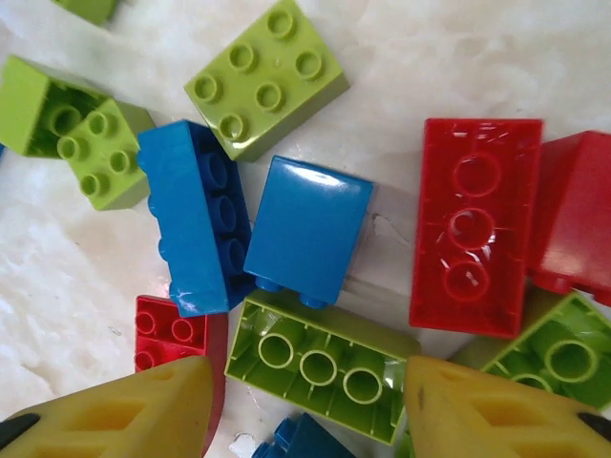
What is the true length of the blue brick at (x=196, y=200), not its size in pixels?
Roughly 6.4cm.
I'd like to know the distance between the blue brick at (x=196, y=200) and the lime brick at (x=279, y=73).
Around 5.0cm, point to point.
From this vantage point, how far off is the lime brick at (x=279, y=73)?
Looks like 12.2cm.
